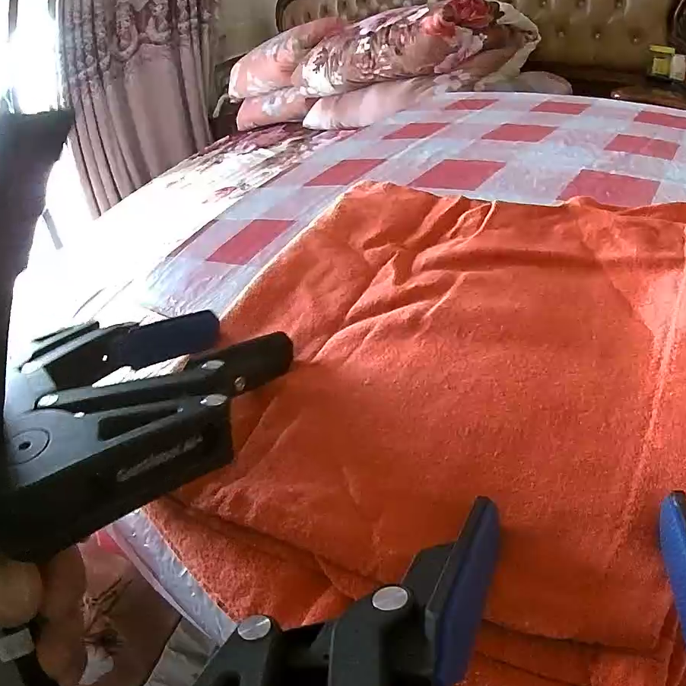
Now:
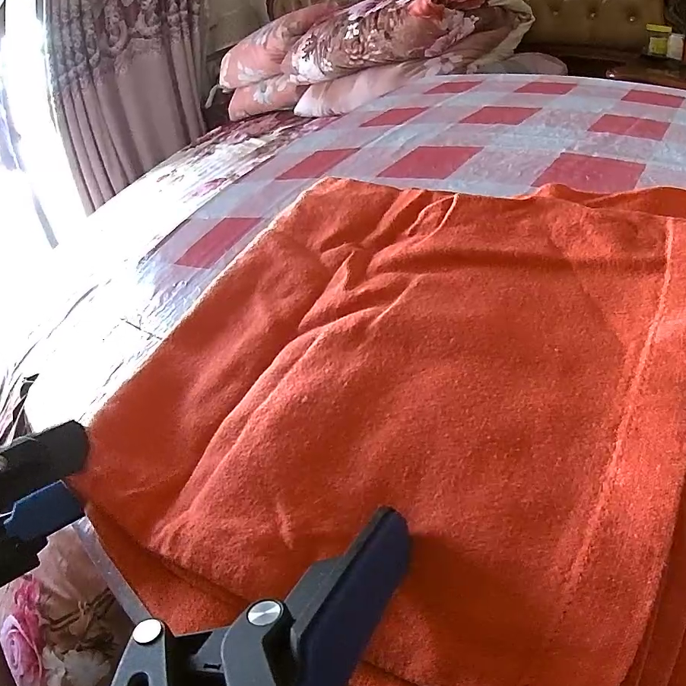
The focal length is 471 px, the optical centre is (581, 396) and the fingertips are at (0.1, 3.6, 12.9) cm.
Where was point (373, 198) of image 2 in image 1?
[413, 202]
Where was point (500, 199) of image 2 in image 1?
[535, 206]
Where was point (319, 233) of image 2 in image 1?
[361, 233]
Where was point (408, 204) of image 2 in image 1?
[448, 209]
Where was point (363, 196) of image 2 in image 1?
[403, 200]
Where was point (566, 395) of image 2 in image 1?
[605, 373]
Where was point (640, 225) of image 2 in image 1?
[662, 230]
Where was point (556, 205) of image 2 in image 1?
[586, 212]
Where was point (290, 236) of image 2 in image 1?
[332, 236]
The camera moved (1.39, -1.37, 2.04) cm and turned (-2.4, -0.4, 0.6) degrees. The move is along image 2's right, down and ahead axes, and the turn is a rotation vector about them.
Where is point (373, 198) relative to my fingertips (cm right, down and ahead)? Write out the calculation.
In image 1: (413, 202)
Lens distortion: too large to triangulate
Depth by eye ~ 19.8 cm
Right of the camera ~ -10.2 cm
Down from the camera ~ -9.6 cm
Offset = (right, down, depth) - fingertips = (-10.2, -9.6, 19.8) - (0.1, 3.6, 12.9) = (-10.3, -13.2, 6.9) cm
Is that point where the fingertips would close? no
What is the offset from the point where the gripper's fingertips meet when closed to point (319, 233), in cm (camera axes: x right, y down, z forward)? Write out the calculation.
In image 1: (361, 233)
Lens distortion: too large to triangulate
Depth by eye ~ 18.9 cm
Right of the camera ~ -12.5 cm
Down from the camera ~ -7.8 cm
Offset = (right, down, depth) - fingertips = (-12.5, -7.8, 18.9) - (0.1, 3.6, 12.9) = (-12.6, -11.4, 6.0) cm
Is that point where the fingertips would close? no
